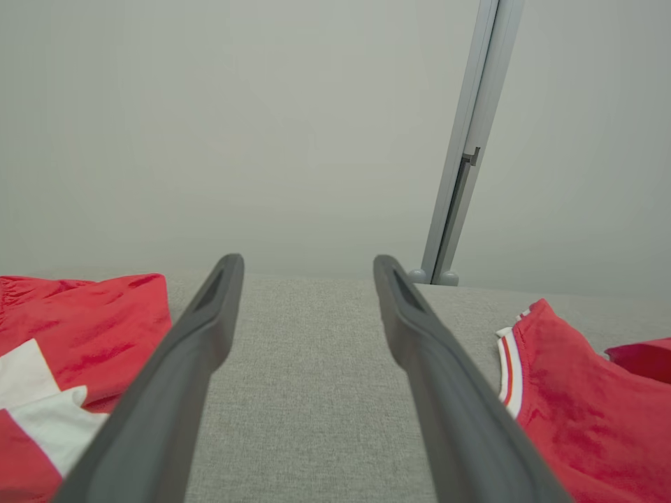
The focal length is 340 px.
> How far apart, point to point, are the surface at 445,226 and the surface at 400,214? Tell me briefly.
The Euclidean distance from the surface at 445,226 to the surface at 400,214 measures 4.1 inches.
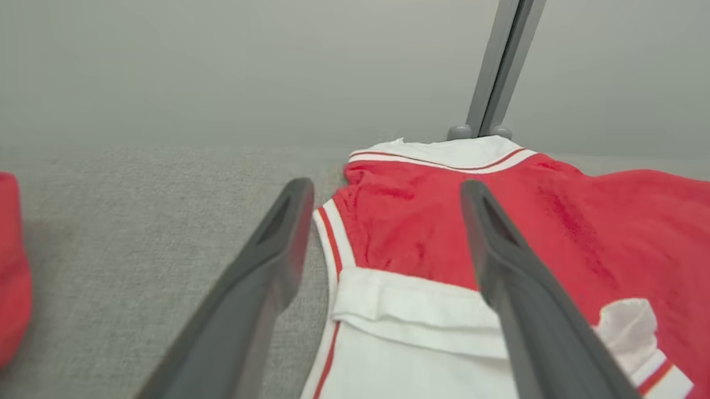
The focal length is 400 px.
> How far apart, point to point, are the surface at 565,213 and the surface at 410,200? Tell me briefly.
The Euclidean distance from the surface at 565,213 to the surface at 410,200 measures 4.0 inches.
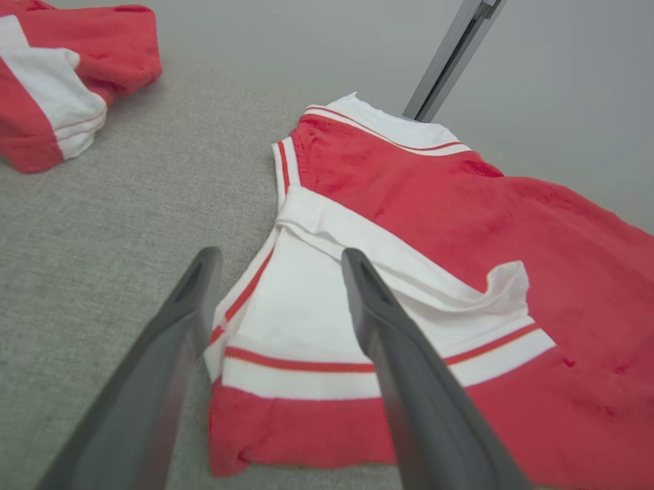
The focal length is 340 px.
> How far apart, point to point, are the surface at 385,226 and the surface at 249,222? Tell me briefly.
The Euclidean distance from the surface at 385,226 to the surface at 249,222 measures 3.2 inches.
